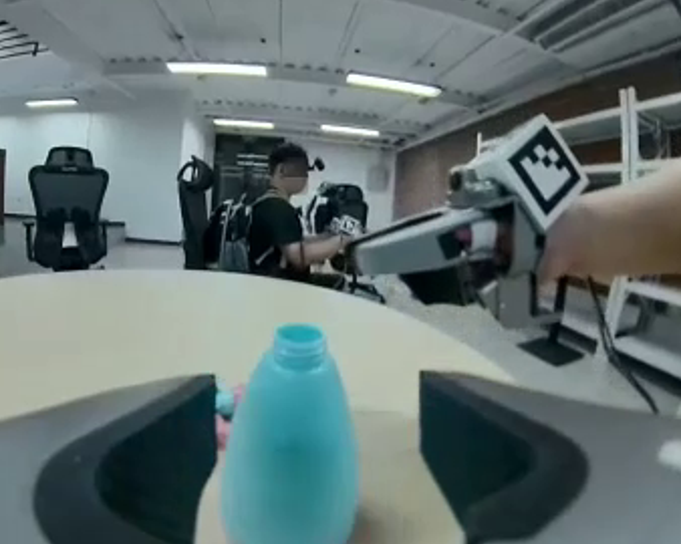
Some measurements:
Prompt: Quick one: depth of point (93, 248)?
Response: 5.6 ft

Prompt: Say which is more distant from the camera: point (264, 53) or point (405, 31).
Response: point (264, 53)

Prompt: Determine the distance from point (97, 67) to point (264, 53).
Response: 8.4 ft

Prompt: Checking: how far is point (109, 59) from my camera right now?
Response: 9.8 ft

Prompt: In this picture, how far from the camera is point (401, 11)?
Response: 7.6 ft

